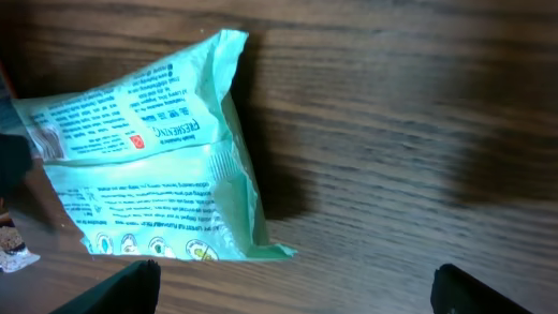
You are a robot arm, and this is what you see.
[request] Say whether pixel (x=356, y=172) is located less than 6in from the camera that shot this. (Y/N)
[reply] Y
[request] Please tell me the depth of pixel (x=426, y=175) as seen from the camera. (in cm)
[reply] Roughly 10.6cm
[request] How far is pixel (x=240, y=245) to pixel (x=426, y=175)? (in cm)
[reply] Roughly 6.3cm
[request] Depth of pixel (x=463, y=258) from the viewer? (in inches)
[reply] Roughly 4.5in
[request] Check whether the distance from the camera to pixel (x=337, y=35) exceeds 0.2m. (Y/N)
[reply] N
